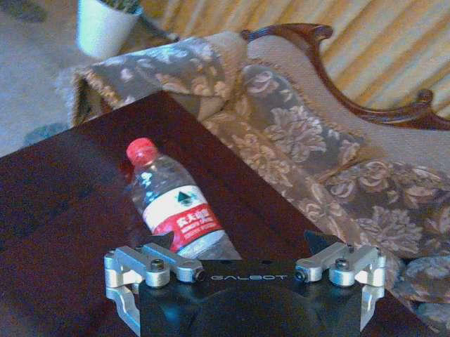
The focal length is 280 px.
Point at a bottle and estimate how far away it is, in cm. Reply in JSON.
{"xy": [171, 203], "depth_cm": 26.9}
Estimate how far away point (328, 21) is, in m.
1.718
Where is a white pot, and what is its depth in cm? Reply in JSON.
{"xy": [105, 27], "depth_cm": 154.3}
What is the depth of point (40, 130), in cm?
125.2
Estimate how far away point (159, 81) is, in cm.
84.7
